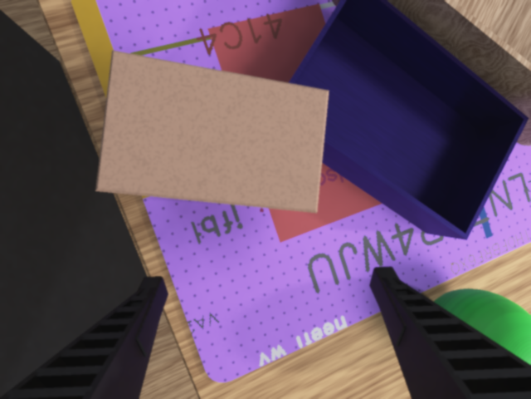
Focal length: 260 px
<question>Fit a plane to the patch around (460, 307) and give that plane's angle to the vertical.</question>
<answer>7 deg.</answer>
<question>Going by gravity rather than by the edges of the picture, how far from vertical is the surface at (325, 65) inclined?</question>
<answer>90 deg.</answer>
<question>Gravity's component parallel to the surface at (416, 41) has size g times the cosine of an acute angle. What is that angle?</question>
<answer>0 deg.</answer>
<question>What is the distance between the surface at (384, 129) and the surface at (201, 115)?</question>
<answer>16 centimetres.</answer>
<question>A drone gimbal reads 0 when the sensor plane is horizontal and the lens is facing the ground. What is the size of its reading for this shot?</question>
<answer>10 deg.</answer>
